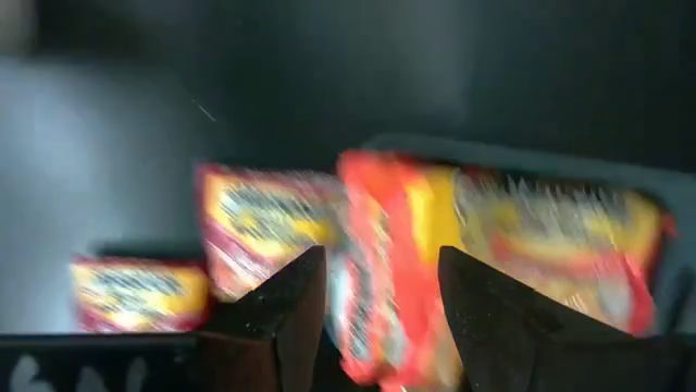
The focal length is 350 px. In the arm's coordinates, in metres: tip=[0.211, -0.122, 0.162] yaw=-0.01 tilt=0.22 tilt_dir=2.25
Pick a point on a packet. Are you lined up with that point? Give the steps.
Packet: pixel (141, 294)
Where the gripper would land: (391, 209)
Error right in the picture ≈ -0.211 m
Error up in the picture ≈ -0.094 m
Picture right, in the arm's axes = (cos(yaw), sin(yaw)) = (cos(-0.01), sin(-0.01)) = (1.000, -0.010)
Picture up, in the arm's axes = (-sin(yaw), cos(yaw)) = (0.010, 1.000)
Move = error right * picture right + error up * picture up = -0.211 * (1.000, -0.010) + (-0.094) * (0.010, 1.000) = (-0.212, -0.092) m
Goal = tip + move = (0.211, -0.122) + (-0.212, -0.092) = (-0.001, -0.214) m
Length of the move = sqrt((-0.212)^2 + (-0.092)^2) = 0.231 m
Lined up (within 0.02 m)? 0.231 >= 0.02, so no
